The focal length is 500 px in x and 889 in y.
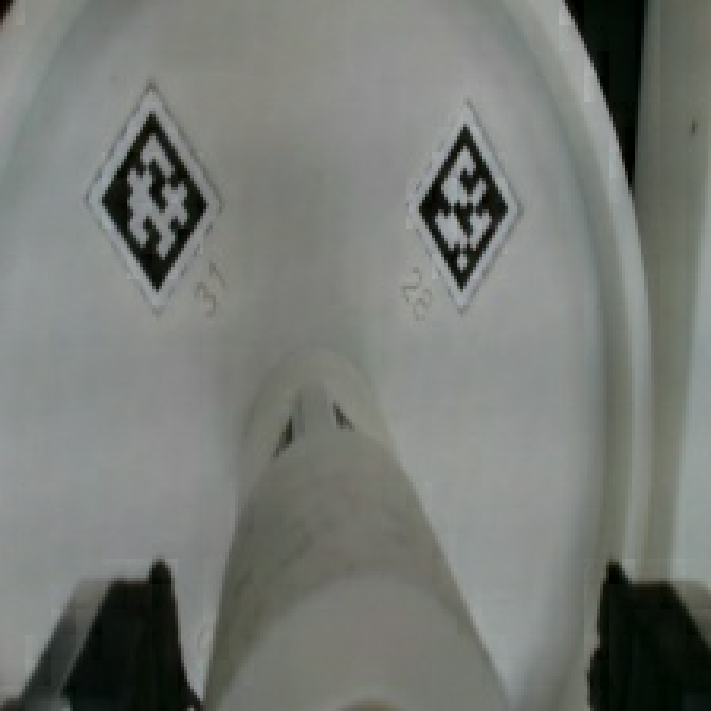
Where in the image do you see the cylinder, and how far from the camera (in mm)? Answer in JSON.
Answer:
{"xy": [344, 525], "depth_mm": 69}

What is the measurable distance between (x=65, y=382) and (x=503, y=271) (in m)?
0.13

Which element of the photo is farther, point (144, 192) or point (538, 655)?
point (538, 655)

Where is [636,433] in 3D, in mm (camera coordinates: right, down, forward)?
(84, 14, 153)

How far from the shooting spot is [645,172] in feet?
0.53

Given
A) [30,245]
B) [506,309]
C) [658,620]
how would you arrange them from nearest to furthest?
[658,620] < [30,245] < [506,309]

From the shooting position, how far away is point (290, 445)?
0.10m

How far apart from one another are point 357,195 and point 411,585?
0.09 m

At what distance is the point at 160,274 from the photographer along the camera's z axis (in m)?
0.14

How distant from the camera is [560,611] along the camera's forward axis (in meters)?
0.17

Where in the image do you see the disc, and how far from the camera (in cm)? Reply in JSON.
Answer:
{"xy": [318, 366], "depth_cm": 14.1}

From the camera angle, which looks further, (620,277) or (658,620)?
(620,277)

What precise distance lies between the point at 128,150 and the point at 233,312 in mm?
36

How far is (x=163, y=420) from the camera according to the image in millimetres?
143

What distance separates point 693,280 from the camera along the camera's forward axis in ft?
0.47

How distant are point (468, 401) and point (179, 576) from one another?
0.301ft

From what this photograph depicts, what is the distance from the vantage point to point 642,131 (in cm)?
16.1

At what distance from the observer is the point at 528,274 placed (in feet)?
0.51

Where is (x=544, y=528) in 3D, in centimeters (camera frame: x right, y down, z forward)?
(6.0, 3.3, 16.4)
